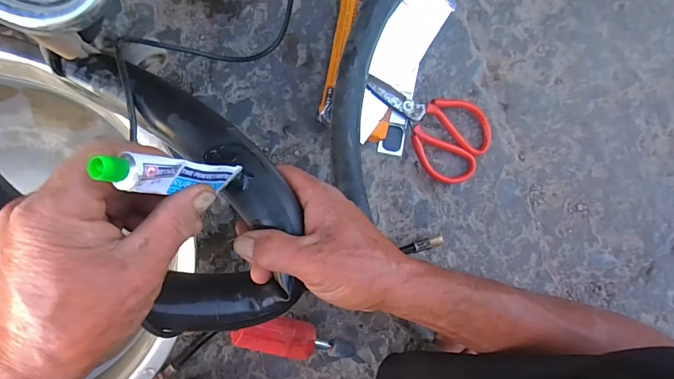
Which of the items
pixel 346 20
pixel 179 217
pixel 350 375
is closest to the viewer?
pixel 179 217

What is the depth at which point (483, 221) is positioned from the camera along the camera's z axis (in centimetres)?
49.9

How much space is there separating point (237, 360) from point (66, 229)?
340 millimetres

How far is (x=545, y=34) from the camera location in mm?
503

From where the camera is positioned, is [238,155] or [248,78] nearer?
[238,155]

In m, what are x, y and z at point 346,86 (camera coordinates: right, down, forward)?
(0.010, -0.108, 0.405)

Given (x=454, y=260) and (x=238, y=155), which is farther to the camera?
(x=454, y=260)

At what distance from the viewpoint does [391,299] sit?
0.26 m

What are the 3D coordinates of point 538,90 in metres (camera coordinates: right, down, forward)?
(0.265, -0.130, 0.508)

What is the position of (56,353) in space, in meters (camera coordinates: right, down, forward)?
(-0.130, 0.076, 0.179)

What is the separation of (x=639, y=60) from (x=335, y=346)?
54.9 centimetres

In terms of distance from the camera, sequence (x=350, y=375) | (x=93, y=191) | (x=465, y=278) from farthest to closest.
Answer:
(x=350, y=375) > (x=465, y=278) > (x=93, y=191)

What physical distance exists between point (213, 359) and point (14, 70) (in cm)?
35.8

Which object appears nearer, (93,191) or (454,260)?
(93,191)

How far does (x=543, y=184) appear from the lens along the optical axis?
1.690 feet

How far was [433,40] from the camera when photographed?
1.533 feet

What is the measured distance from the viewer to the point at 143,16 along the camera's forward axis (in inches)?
17.11

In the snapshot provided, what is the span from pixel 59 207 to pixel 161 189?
47 millimetres

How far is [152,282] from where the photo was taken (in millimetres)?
202

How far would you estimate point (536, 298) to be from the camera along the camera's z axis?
0.28 meters

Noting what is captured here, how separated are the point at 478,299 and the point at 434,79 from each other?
30.9 cm

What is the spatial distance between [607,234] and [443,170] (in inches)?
10.11

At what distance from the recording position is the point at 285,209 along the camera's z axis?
26.8 cm
